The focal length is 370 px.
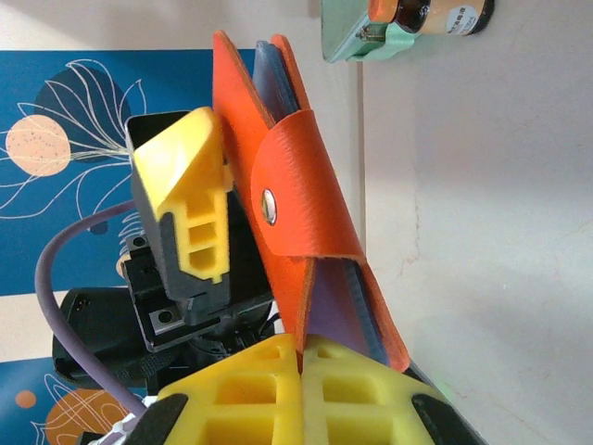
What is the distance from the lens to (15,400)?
0.674 m

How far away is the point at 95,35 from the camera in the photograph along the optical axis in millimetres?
599

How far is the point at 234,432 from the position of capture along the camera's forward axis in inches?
2.37

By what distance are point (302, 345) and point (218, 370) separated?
20mm

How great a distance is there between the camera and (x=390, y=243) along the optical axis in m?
0.562

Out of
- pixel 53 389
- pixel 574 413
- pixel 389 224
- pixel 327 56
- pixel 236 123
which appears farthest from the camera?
pixel 53 389

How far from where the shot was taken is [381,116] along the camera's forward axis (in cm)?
56.5

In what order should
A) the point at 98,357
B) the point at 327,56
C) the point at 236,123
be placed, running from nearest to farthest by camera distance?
the point at 236,123 < the point at 98,357 < the point at 327,56

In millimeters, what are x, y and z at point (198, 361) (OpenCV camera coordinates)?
(-62, 89, 234)

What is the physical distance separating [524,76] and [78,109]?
2.114 feet

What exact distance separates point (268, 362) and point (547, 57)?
0.977 feet

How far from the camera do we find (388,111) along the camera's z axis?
536mm

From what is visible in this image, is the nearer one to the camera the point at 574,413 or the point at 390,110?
the point at 574,413

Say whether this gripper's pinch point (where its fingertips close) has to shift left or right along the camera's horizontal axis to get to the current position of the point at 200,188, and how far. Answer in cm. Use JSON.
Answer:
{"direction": "left", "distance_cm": 3.3}

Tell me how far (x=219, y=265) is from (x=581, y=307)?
0.248m

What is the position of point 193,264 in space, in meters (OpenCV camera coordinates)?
(-0.038, 0.016, 0.136)

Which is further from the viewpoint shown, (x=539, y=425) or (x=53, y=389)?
(x=53, y=389)

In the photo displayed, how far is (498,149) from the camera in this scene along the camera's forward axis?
12.32 inches

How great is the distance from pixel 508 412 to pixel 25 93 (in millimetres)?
793

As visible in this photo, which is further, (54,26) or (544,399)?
(54,26)

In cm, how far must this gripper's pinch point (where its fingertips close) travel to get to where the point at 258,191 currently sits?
4.4

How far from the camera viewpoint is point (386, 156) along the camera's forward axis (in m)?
0.556

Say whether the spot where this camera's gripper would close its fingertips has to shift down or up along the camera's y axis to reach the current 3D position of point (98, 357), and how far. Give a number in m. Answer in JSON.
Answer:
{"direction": "down", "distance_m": 0.046}

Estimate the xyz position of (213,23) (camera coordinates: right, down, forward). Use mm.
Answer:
(-140, -343, 623)

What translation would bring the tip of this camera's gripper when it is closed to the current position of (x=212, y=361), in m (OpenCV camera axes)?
(-0.052, 0.053, 0.132)

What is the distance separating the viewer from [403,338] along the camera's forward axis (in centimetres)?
53.7

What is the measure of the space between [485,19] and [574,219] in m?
0.185
